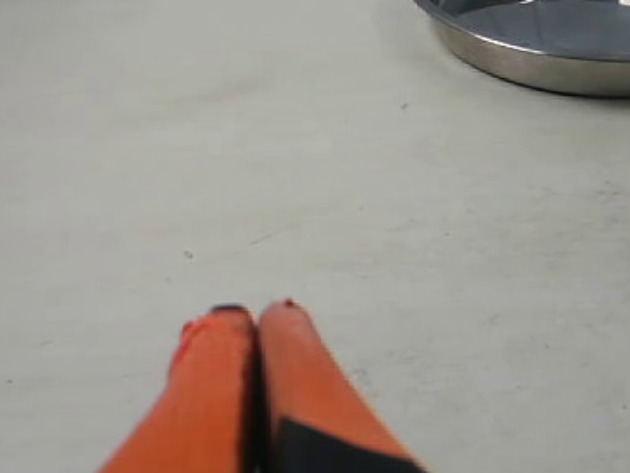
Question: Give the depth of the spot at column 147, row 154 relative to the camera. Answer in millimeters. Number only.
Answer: 464

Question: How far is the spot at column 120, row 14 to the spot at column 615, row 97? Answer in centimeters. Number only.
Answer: 35.1

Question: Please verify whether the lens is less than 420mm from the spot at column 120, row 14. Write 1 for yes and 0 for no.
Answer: 0

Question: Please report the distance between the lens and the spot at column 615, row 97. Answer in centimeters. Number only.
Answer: 49.3

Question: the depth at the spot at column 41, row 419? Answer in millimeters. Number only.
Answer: 328

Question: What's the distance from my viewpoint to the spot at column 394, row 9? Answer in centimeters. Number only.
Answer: 60.2

